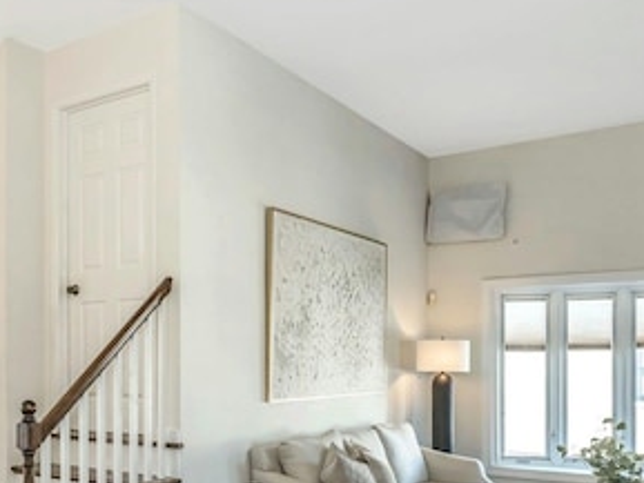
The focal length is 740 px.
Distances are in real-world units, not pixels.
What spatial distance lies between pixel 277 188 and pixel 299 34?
0.92 metres

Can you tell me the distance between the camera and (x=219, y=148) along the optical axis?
4.31 meters

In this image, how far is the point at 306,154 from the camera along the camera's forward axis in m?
5.18

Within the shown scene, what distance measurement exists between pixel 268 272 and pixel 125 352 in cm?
120

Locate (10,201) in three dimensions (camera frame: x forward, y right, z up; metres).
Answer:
(4.20, -1.82, 0.24)

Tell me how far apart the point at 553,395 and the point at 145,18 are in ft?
14.7

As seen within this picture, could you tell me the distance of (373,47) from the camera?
4793 millimetres

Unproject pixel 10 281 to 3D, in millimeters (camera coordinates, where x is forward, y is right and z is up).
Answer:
(4131, -1813, -226)

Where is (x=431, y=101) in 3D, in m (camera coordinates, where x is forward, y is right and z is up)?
(5.74, 0.77, 1.00)

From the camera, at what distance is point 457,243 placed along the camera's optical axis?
692 centimetres

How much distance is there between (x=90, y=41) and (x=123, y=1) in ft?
1.53

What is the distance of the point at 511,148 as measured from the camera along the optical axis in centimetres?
680

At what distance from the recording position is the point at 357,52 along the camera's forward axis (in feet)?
15.9

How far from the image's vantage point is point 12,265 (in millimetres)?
4155

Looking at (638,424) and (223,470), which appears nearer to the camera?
(223,470)

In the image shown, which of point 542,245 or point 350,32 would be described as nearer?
point 350,32

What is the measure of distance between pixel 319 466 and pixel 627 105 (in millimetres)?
3591

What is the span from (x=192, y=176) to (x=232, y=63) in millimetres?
819

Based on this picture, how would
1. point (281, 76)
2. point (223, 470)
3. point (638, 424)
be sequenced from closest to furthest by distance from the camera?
1. point (223, 470)
2. point (281, 76)
3. point (638, 424)

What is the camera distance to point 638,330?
628 cm

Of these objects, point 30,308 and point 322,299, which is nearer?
point 30,308

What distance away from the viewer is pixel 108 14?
4166 millimetres

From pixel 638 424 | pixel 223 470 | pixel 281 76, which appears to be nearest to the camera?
pixel 223 470
